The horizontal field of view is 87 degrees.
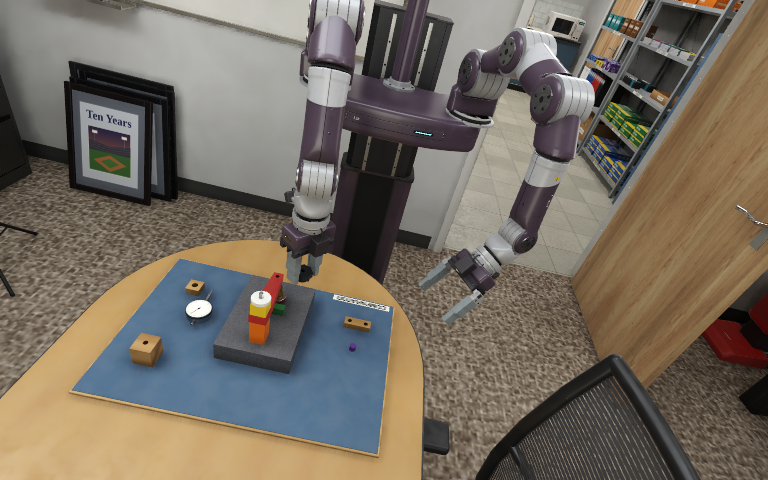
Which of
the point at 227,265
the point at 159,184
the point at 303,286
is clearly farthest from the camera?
the point at 159,184

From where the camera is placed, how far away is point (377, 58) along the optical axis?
1132 millimetres

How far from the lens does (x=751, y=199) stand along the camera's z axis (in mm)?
1492

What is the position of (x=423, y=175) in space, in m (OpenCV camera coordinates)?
(0.226, -0.370, 2.333)

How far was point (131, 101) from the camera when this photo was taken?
7.040 ft

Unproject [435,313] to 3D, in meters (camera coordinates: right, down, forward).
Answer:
(0.275, 0.392, 2.170)

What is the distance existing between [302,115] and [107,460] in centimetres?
184.7

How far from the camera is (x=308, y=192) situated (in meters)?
0.698

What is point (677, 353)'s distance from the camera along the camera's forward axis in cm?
168.0

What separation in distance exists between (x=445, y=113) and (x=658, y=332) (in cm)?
147.6

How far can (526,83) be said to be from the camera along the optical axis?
31.02 inches

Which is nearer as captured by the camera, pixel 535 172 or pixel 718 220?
pixel 535 172

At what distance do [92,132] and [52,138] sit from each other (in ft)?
1.439

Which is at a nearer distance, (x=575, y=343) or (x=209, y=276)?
(x=209, y=276)

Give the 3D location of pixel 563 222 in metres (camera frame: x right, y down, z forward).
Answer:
(1.471, -0.143, 3.336)

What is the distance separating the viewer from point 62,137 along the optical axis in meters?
2.420

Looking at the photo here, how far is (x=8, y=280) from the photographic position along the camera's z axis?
5.794 feet

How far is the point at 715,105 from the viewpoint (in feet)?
5.867

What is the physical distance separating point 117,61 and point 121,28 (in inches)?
6.95

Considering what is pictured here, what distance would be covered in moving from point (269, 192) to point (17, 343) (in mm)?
1360

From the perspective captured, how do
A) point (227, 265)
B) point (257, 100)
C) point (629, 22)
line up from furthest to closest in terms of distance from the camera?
1. point (629, 22)
2. point (257, 100)
3. point (227, 265)

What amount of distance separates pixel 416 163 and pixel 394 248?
562 millimetres
